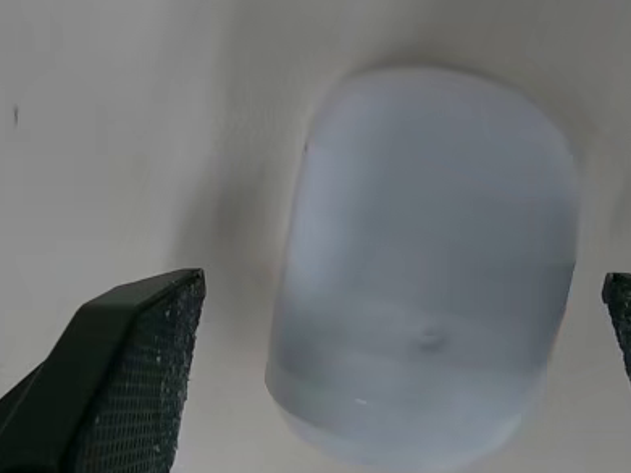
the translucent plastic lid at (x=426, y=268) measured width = 1.7 in.
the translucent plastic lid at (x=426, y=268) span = 2.3 in.
